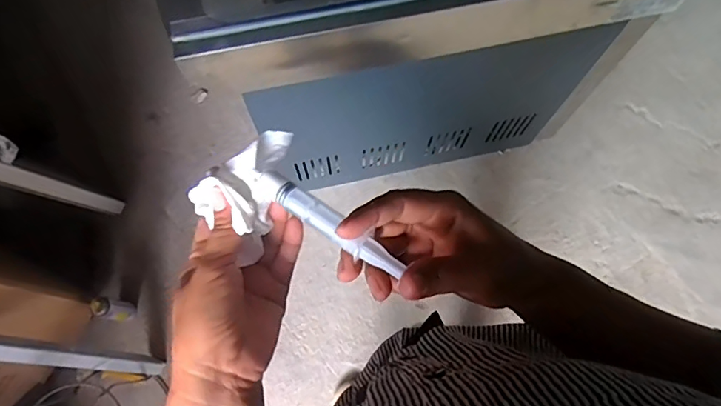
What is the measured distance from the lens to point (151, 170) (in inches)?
56.42

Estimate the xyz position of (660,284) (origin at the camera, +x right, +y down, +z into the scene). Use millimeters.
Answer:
(784, 214, 1298)

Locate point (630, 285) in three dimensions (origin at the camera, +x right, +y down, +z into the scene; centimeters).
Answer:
(70.4, 21.5, 129.7)

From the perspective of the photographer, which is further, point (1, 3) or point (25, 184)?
point (1, 3)

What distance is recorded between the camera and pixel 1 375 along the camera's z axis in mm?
1050

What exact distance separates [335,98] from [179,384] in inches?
31.03

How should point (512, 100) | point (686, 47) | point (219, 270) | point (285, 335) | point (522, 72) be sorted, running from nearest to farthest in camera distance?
point (219, 270), point (522, 72), point (512, 100), point (285, 335), point (686, 47)

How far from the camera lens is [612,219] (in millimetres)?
1384

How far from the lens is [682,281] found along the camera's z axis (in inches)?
51.48

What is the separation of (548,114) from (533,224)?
0.320 meters

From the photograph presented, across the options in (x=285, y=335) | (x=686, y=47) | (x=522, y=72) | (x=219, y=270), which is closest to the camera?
(x=219, y=270)

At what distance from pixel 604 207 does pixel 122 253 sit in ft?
4.382

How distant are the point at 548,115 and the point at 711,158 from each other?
1.946 feet

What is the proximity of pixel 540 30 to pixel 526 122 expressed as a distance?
0.416 m

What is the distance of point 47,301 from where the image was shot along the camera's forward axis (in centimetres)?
107.2

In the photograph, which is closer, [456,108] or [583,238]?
[456,108]

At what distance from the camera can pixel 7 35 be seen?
60.06 inches

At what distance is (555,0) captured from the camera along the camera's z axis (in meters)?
0.780

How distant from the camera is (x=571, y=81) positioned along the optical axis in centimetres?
109.8

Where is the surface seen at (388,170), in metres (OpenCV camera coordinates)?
(0.073, -0.085, 1.307)

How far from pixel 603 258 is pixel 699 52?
724 mm

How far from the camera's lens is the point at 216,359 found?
0.299 metres

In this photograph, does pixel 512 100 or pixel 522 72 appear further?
pixel 512 100
